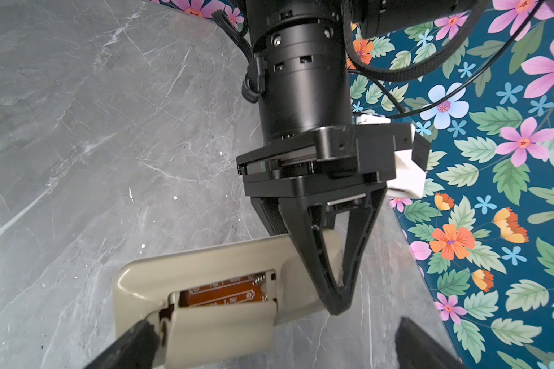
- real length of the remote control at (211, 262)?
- 0.102 metres
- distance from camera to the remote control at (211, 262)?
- 0.123 metres
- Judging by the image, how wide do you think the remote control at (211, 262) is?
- 0.055 metres
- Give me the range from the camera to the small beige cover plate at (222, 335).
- 0.122 metres
